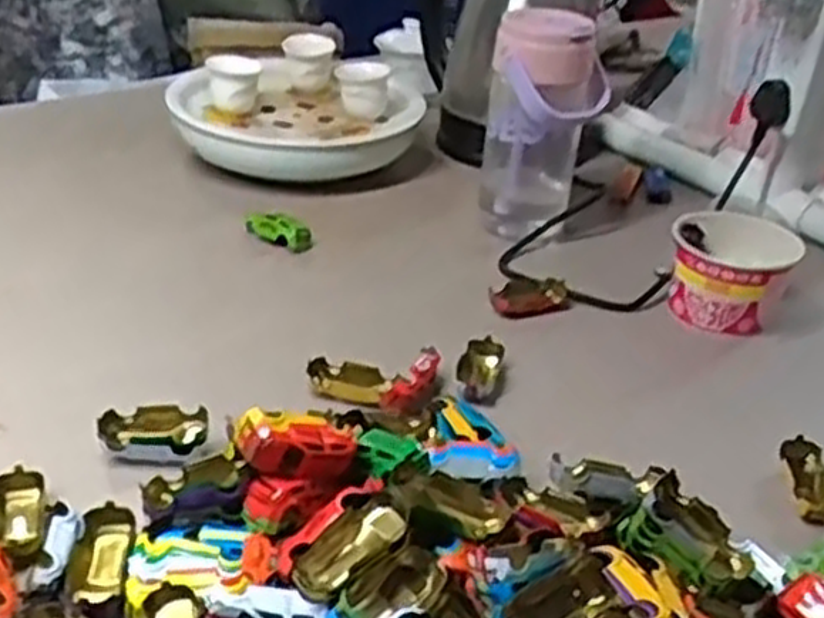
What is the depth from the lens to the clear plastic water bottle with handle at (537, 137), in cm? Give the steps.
Edges: (540, 7), (516, 240)
True span across the view: about 19.6 cm
Span in pixels = sqrt((540 - 516)^2 + (240 - 7)^2) = 234 px
Focal length: about 1030 px
Distance = focal length * true span / span in pixels = 1030 * 19.6 / 234 = 86.3 cm
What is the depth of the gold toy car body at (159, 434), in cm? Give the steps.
Edges: (96, 432), (209, 432)
True span across the view: about 6.8 cm
Span in pixels = 209 - 96 = 113 px
Distance = focal length * true span / span in pixels = 1030 * 6.8 / 113 = 62.0 cm
